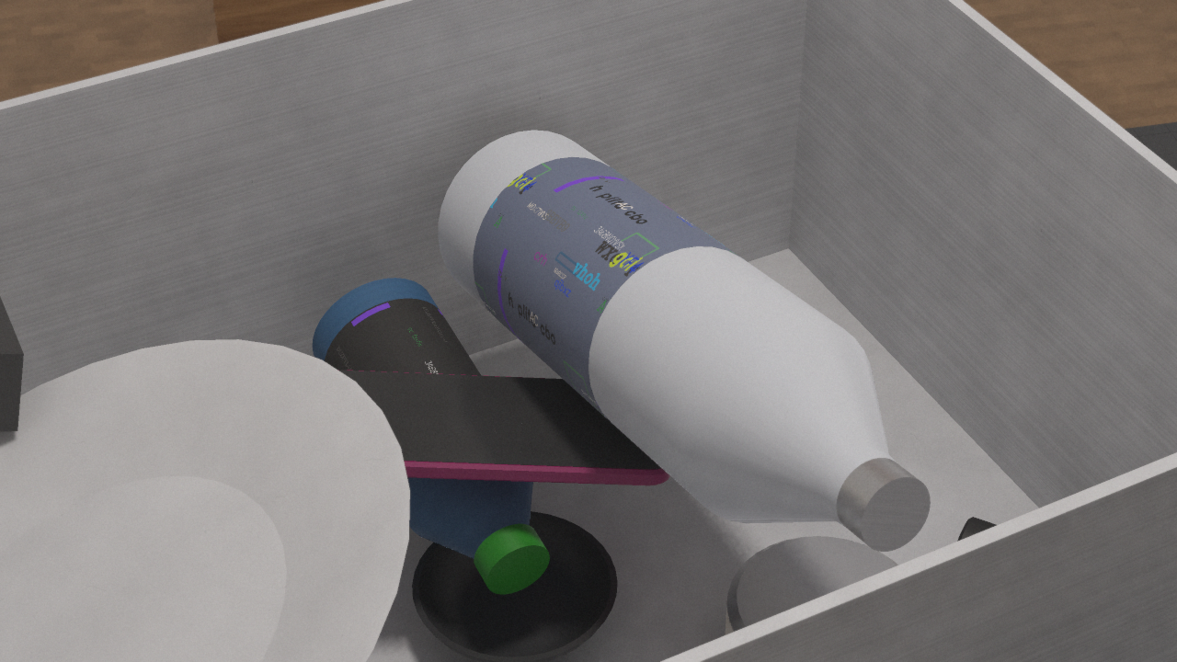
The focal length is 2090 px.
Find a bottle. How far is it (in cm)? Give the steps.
Position in the image: (678, 341)
Edges: (629, 437), (750, 264)
Apparent size = √((750 − 629)² + (437 − 264)²) = 211 px
Actual size ≈ 8.5 cm
Depth = focal length × actual size / apparent size = 2090 × 8.5 / 211 = 84.2 cm
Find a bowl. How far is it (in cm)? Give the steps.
Position in the image: (525, 612)
Edges: (424, 623), (612, 563)
Apparent size = √((612 − 424)² + (623 − 563)²) = 197 px
Actual size ≈ 8.9 cm
Depth = focal length × actual size / apparent size = 2090 × 8.9 / 197 = 94.4 cm
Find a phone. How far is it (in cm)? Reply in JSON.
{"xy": [504, 430], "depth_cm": 89.5}
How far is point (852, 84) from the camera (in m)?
1.031
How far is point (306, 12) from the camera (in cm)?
256.1
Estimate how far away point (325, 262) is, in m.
0.999
